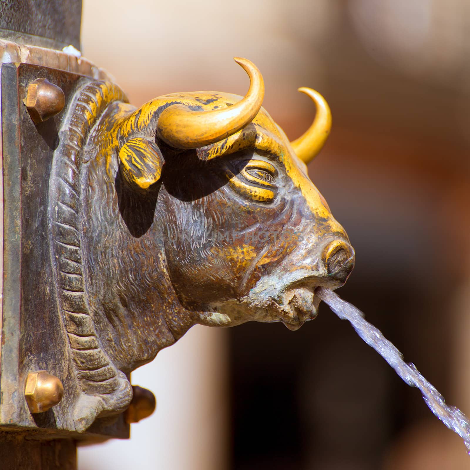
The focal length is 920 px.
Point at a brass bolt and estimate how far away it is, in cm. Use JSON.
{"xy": [43, 100], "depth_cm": 57.6}
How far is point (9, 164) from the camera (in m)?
0.563
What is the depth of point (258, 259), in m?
0.589
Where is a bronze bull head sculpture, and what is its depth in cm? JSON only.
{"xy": [182, 228], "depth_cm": 59.7}
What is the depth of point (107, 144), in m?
0.613
